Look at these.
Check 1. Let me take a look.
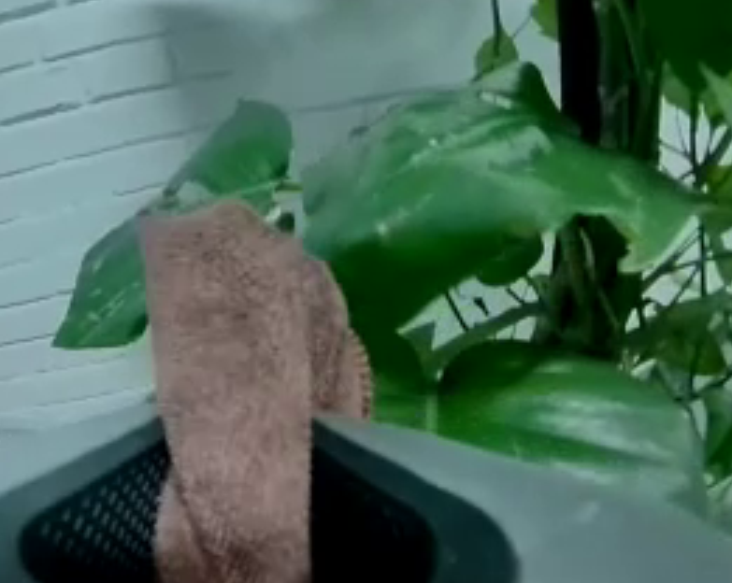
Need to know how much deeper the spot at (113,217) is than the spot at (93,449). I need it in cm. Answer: 41.0
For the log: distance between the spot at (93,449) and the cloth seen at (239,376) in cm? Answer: 3.4
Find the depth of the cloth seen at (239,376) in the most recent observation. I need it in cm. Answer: 9.2
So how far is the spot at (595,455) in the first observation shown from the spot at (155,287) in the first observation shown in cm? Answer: 15.5
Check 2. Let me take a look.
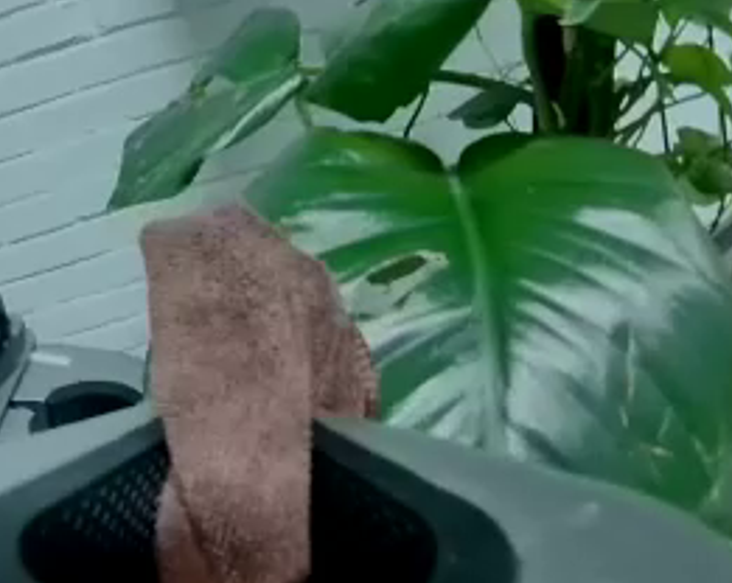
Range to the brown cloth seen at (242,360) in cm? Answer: 9.5
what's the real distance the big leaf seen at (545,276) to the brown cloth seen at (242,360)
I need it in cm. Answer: 10.4
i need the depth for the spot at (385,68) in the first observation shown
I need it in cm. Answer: 53.6
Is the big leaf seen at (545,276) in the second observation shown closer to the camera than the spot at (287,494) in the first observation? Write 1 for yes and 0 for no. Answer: 0
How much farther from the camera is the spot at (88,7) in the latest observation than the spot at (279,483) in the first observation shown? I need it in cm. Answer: 28.9
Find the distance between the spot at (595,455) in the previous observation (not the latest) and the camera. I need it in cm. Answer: 15.1
